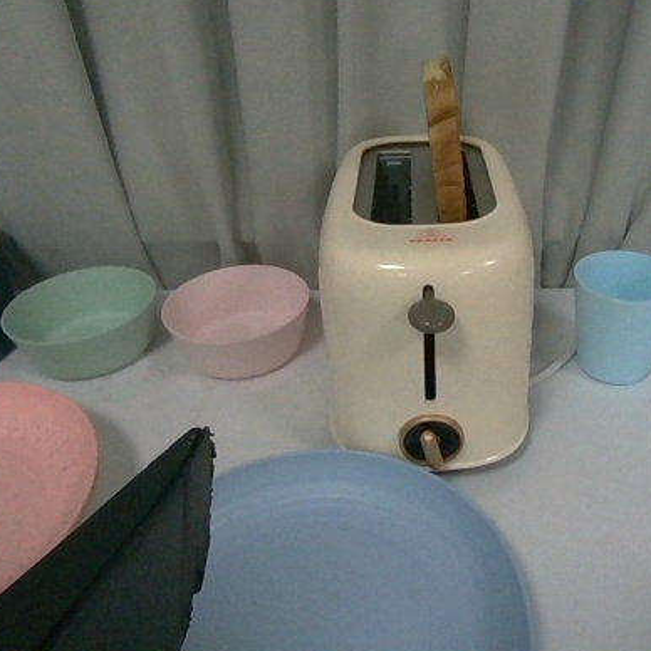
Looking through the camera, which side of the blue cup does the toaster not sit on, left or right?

right

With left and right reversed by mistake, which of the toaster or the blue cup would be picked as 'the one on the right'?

the toaster

